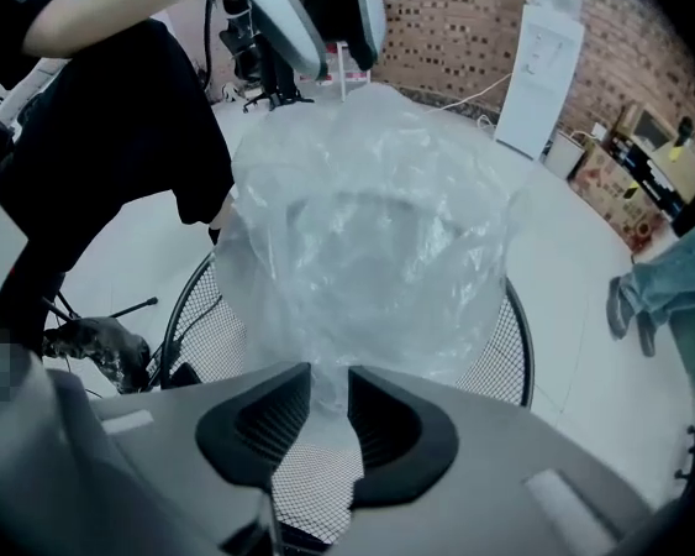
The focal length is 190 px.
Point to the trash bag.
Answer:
(368, 211)

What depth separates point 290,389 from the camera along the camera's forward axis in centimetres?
8.9

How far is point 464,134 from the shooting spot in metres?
0.802

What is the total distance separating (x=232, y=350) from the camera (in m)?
0.350

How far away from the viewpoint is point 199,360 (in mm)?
331

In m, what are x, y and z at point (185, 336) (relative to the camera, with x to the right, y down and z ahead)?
(-0.398, 0.150, 0.354)

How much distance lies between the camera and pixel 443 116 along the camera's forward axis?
954 millimetres

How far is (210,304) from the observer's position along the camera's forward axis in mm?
396

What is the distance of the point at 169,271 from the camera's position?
0.445m

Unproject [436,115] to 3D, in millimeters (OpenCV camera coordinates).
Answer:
(617, -1072, 944)

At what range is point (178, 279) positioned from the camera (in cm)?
42.9
